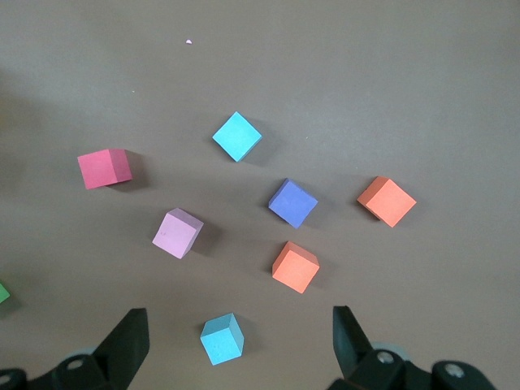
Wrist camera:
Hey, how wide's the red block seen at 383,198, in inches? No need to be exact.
It's about 3 inches across.
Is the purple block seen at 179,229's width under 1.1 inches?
no
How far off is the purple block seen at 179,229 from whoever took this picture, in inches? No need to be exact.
The purple block seen at 179,229 sits about 22 inches away.
